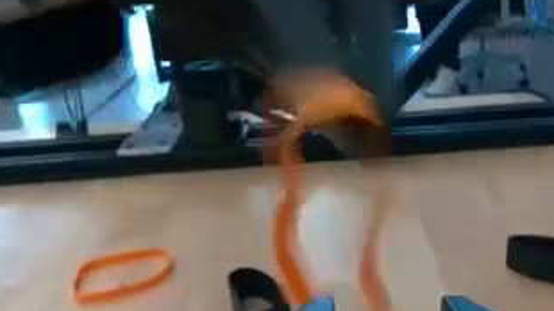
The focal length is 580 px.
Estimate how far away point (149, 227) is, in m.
0.44
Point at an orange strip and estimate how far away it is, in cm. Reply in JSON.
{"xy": [138, 254], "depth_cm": 40.0}
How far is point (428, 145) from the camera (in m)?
0.53
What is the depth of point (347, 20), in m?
0.11
